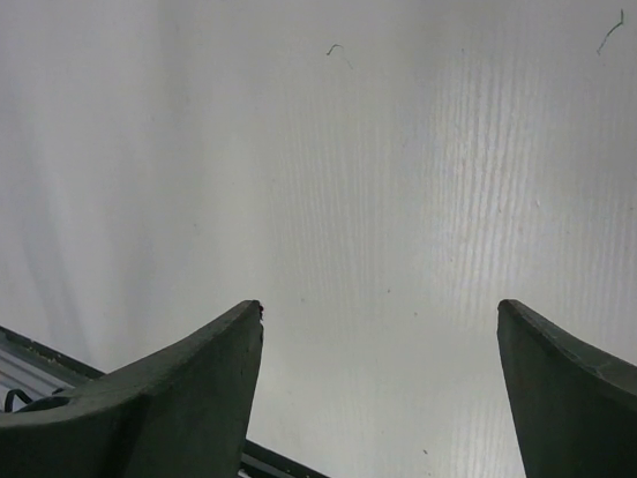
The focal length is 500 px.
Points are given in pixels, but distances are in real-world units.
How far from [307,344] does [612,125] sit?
0.235 metres

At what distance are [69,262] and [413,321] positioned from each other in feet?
1.268

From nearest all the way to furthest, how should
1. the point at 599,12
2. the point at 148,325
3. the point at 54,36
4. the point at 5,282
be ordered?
the point at 599,12, the point at 54,36, the point at 148,325, the point at 5,282

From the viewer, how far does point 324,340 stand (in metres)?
0.336

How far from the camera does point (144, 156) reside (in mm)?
397

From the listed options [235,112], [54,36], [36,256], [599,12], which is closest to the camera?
[599,12]

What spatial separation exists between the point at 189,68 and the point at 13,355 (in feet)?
1.828

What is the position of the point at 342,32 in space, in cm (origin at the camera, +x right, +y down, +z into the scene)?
(1.3, -10.6, 25.9)

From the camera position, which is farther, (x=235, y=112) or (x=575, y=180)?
(x=235, y=112)

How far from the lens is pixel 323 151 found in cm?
29.0

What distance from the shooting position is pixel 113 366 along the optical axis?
54.4 centimetres

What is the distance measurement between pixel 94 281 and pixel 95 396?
1.515 feet

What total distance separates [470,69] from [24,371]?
2.328 ft

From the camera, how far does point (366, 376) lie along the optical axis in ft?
1.059

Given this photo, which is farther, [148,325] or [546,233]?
[148,325]

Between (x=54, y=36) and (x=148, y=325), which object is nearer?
(x=54, y=36)

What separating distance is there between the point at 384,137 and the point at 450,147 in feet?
0.123

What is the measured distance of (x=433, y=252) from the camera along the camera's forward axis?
26.4 cm

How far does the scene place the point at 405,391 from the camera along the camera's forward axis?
305 millimetres

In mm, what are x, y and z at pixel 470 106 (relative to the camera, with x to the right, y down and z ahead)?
(71, -62, 228)

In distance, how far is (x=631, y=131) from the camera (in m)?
0.188

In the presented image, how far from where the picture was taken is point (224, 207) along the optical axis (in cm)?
35.7

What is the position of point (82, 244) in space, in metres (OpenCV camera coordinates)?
(-0.218, 0.005, 0.498)
